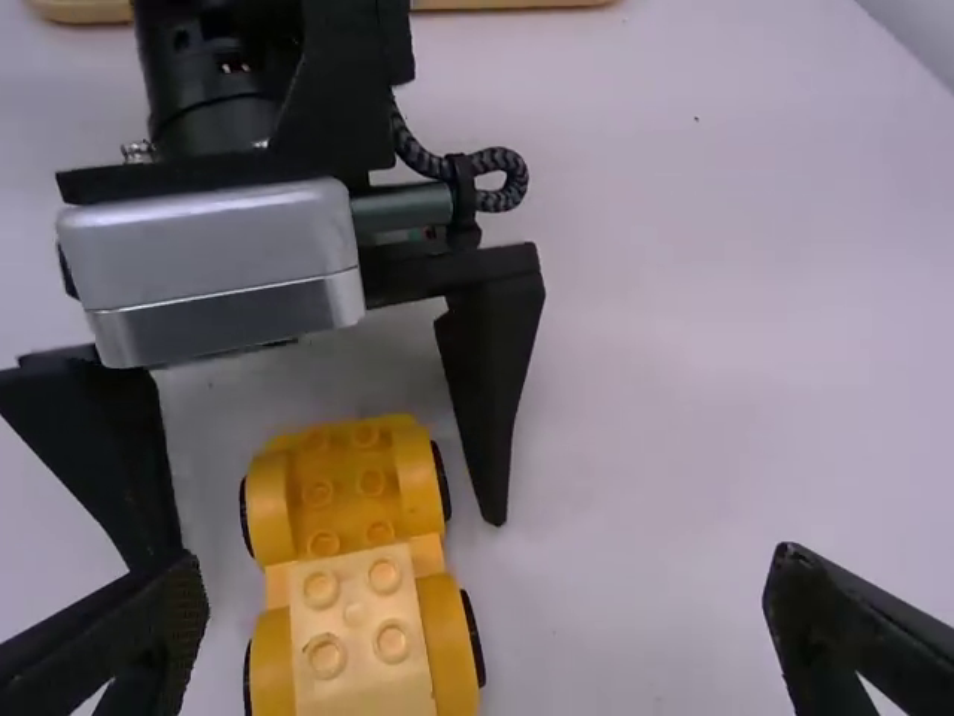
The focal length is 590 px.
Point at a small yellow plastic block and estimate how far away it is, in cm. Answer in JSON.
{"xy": [359, 663], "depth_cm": 13.7}
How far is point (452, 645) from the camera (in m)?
0.147
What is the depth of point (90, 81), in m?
0.310
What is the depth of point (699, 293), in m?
0.257
